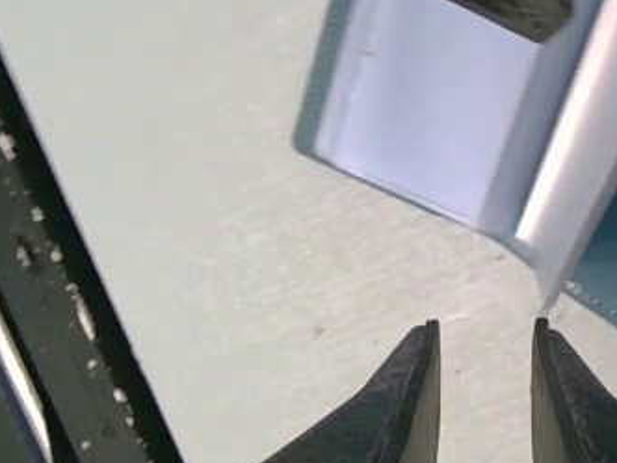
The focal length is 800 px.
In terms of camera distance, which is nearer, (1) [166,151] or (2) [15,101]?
(1) [166,151]

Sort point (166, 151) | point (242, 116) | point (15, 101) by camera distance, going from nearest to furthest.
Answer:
point (242, 116) → point (166, 151) → point (15, 101)

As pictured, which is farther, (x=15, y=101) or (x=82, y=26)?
(x=15, y=101)

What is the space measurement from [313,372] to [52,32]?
0.163 m

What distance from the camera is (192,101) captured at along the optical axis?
0.304 m

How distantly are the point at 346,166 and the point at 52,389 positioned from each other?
0.614 ft

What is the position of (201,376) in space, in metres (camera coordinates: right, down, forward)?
(-0.039, 0.056, 0.326)

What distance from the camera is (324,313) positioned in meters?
0.289

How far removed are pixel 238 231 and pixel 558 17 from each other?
16.6 centimetres

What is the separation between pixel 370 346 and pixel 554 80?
0.115 meters

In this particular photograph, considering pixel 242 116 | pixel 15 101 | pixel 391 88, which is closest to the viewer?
pixel 391 88

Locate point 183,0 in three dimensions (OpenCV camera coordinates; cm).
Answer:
(-4.1, -8.0, 29.8)

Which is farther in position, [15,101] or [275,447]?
[15,101]

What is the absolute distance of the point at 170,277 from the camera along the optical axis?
32.5 centimetres

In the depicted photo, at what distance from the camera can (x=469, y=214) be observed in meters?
0.234

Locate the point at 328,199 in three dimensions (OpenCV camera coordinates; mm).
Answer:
(8, -11, 280)

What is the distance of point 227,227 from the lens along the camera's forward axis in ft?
1.002

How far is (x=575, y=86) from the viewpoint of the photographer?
0.213 meters

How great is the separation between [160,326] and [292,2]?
0.137 meters

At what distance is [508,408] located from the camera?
0.256 meters

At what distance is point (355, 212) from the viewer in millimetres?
274

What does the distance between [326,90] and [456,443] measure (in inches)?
4.92

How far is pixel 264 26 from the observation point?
0.281 meters
